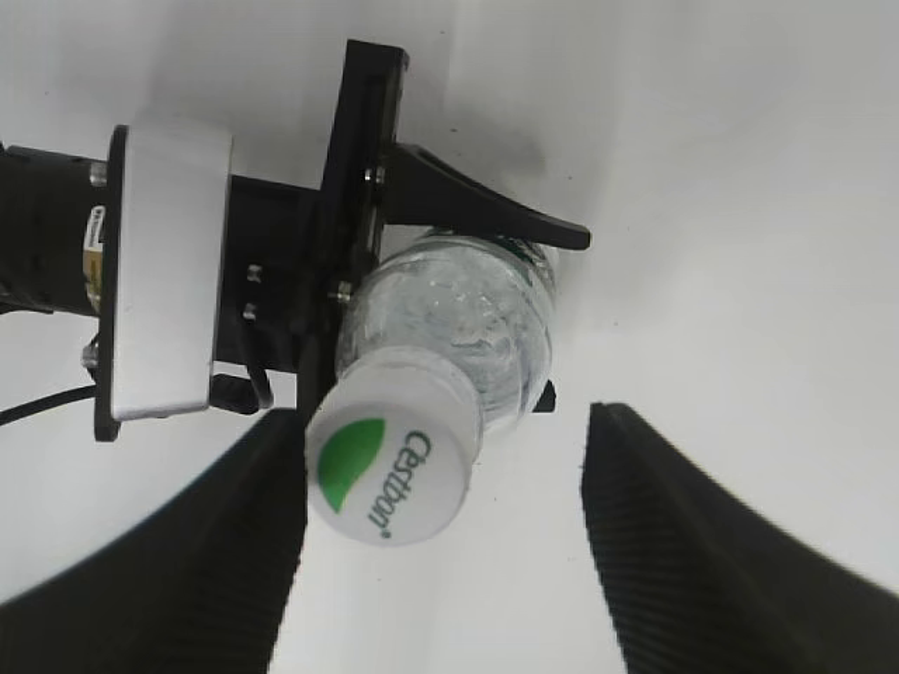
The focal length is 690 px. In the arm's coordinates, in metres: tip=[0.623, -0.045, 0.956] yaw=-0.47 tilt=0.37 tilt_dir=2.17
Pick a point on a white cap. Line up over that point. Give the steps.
White cap: pixel (395, 434)
Where the gripper would land: (446, 455)
Error right in the picture ≈ -0.006 m
Error up in the picture ≈ 0.008 m
Picture right, in the arm's axes = (cos(yaw), sin(yaw)) = (cos(-0.47), sin(-0.47)) = (0.892, -0.453)
Picture up, in the arm's axes = (-sin(yaw), cos(yaw)) = (0.453, 0.892)
Move = error right · picture right + error up · picture up = -0.006 · (0.892, -0.453) + 0.008 · (0.453, 0.892) = (-0.002, 0.010) m
New position = tip + move = (0.623, -0.045) + (-0.002, 0.010) = (0.621, -0.035) m
Distance to move = √((-0.002)² + 0.010²) = 0.010 m
Lined up to begin with (within 0.02 m)? 0.010 < 0.02, so yes
